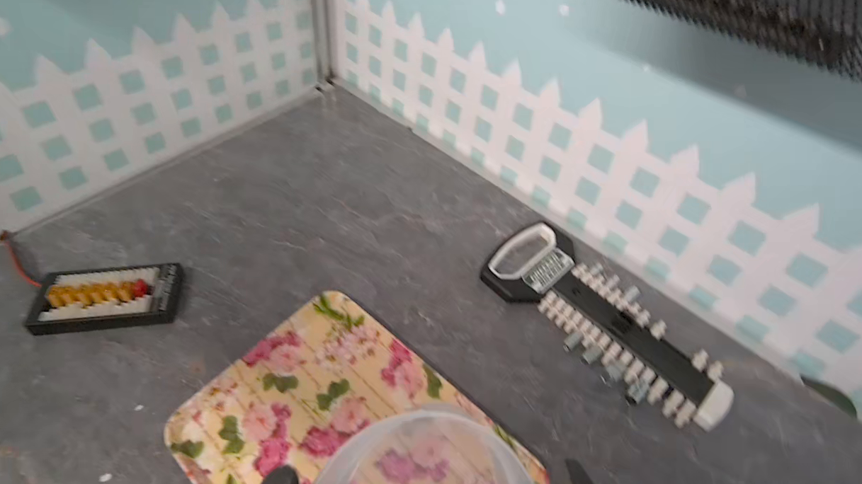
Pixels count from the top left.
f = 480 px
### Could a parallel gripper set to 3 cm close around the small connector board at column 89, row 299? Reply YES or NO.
NO.

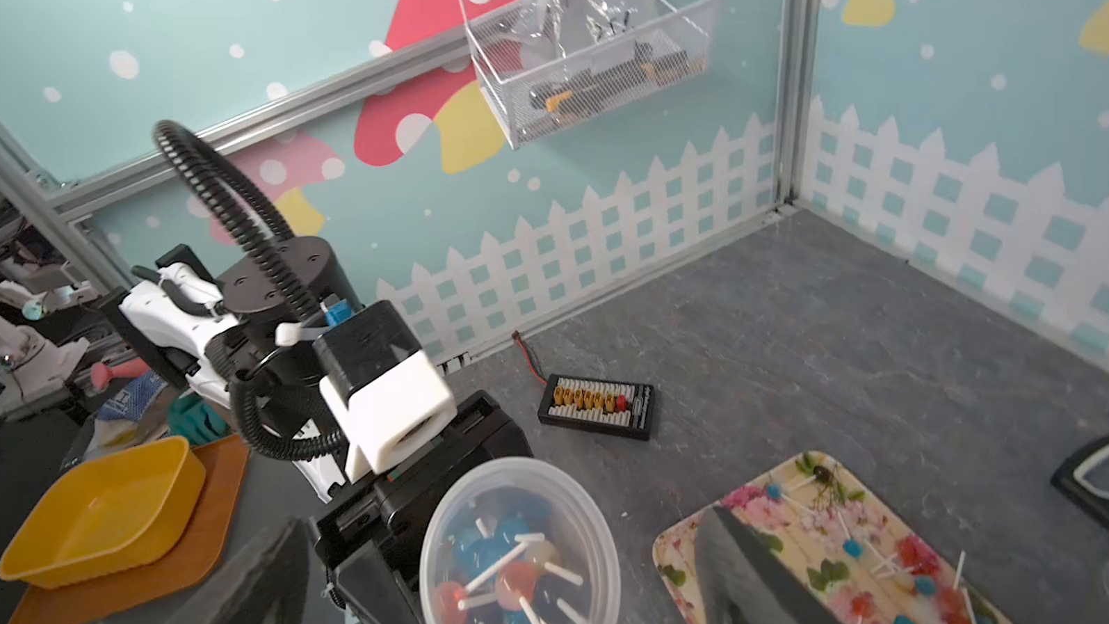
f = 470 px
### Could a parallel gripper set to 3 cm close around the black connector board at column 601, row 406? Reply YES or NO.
NO.

